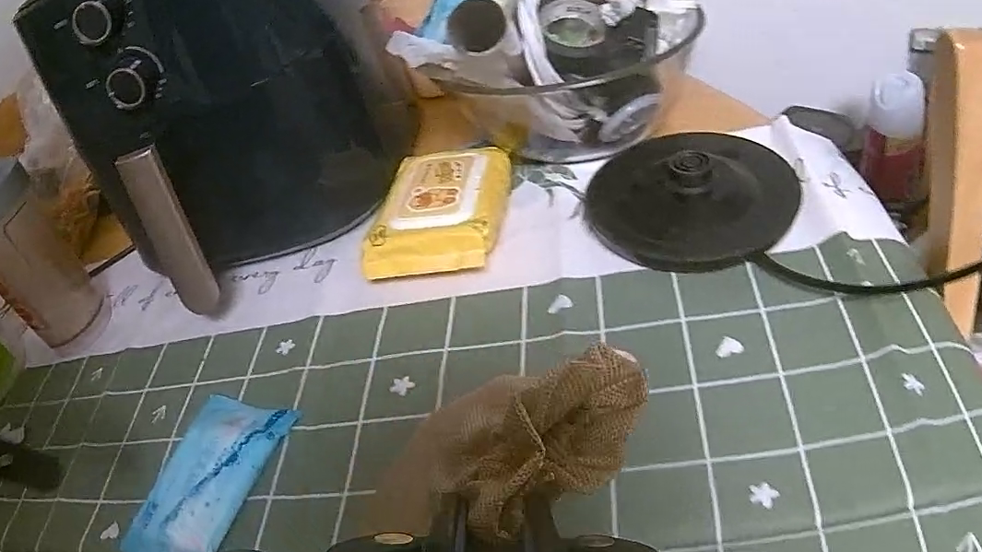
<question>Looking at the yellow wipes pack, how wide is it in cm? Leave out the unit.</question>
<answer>9.4</answer>
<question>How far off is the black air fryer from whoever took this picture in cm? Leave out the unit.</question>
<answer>43.3</answer>
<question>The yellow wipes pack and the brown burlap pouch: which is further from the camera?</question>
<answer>yellow wipes pack</answer>
